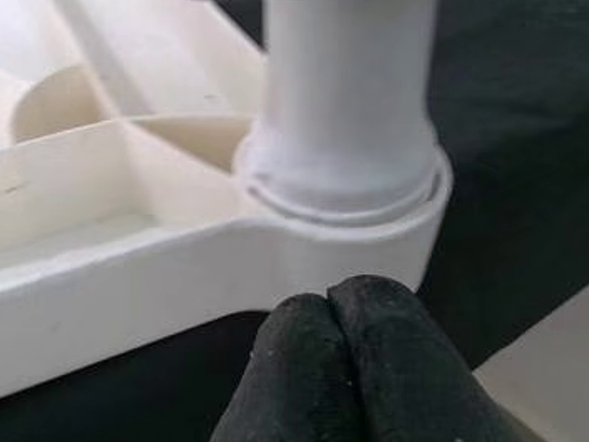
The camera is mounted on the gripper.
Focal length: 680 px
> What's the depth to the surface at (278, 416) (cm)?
6.4 cm from the camera.
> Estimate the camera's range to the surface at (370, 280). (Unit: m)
I'd say 0.094 m.
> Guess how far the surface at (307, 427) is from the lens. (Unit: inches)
The surface at (307, 427) sits about 2.5 in away.
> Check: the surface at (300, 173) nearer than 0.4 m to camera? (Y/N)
Y
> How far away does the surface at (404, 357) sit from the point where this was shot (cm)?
About 7.3 cm.
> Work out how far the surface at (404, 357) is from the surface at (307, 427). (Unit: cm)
Just about 1.6 cm.
